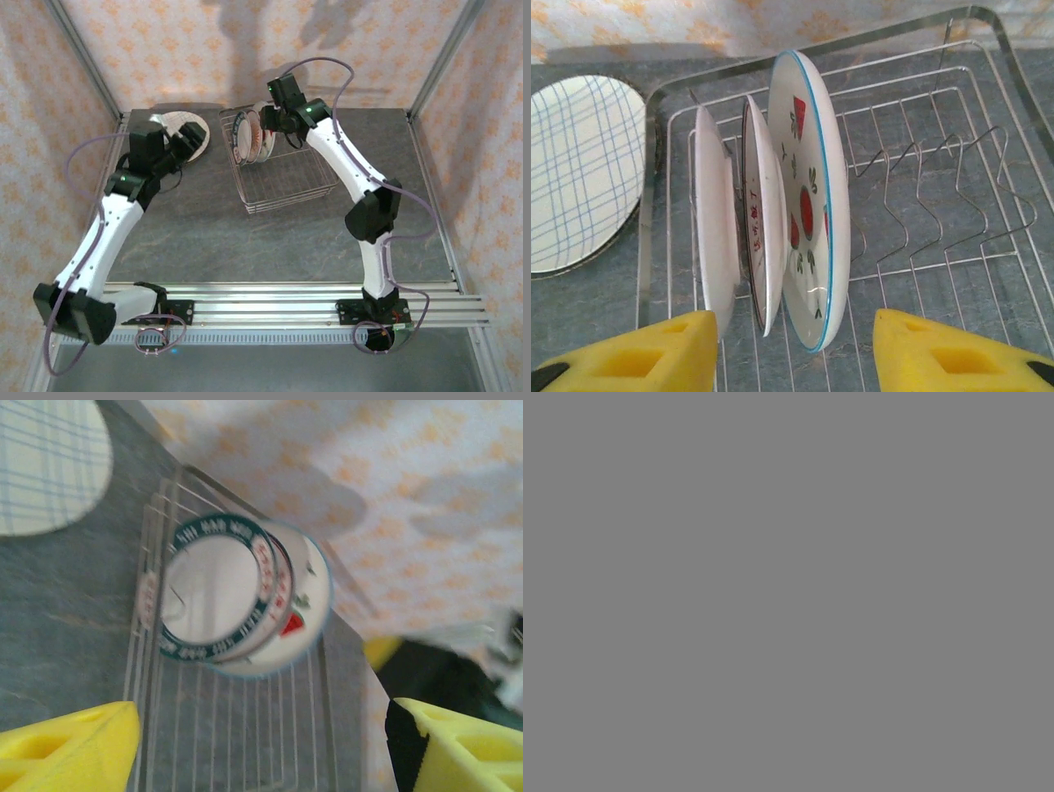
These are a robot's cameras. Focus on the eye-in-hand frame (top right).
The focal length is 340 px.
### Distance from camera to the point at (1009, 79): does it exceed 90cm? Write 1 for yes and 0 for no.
0

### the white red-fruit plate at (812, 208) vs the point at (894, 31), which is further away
point at (894, 31)

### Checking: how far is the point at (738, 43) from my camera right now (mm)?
428

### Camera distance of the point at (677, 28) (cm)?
41.7

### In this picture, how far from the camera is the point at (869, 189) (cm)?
35.8

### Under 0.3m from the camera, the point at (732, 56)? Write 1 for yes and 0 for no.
0

